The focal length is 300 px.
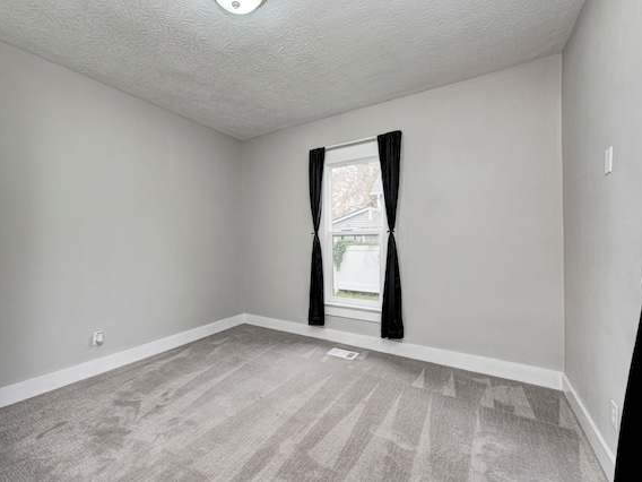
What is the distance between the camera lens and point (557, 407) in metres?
2.30

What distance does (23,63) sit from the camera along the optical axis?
89.5 inches

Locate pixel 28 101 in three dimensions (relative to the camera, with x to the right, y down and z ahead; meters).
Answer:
(-2.40, -1.14, 2.31)

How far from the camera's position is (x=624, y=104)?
1.53m

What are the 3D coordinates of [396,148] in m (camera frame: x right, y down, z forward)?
(0.79, -0.98, 3.23)

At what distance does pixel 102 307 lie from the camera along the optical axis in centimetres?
278

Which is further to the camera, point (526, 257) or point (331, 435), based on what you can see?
point (526, 257)

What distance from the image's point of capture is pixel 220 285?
13.5ft

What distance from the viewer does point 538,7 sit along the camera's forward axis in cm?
206

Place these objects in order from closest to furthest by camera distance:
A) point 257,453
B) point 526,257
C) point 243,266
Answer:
1. point 257,453
2. point 526,257
3. point 243,266

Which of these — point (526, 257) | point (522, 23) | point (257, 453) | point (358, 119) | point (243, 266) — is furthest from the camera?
point (243, 266)

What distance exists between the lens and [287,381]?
8.69ft

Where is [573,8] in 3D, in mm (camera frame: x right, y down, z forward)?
(1674, -1548, 2082)

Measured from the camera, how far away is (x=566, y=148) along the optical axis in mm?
2480

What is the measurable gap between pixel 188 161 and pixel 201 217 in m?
0.72

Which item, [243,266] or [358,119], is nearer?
[358,119]

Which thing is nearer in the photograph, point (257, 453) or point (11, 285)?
point (257, 453)

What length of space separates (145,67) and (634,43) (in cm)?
323

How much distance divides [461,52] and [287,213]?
99.9 inches

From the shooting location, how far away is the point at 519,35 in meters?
2.33

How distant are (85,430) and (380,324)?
8.95 feet

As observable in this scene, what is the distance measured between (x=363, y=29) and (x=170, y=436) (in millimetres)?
3080

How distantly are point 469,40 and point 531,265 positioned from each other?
6.29 feet
